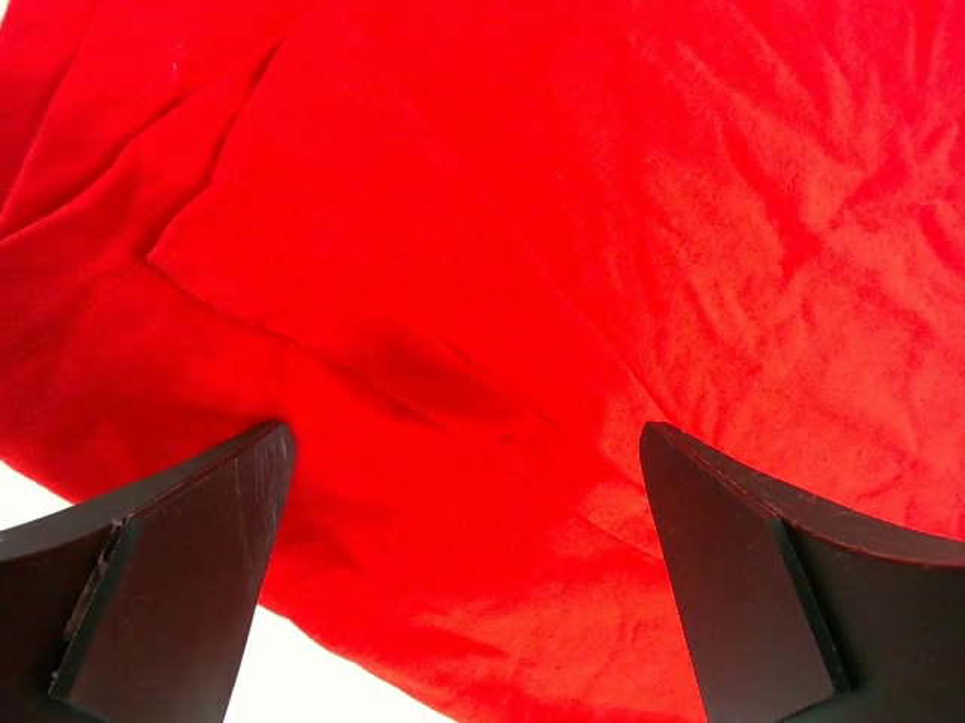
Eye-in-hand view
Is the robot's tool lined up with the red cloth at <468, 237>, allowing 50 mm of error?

yes

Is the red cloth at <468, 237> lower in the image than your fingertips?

no

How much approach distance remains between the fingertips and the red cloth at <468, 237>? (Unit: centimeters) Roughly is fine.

4 cm

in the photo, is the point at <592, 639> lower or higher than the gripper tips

lower

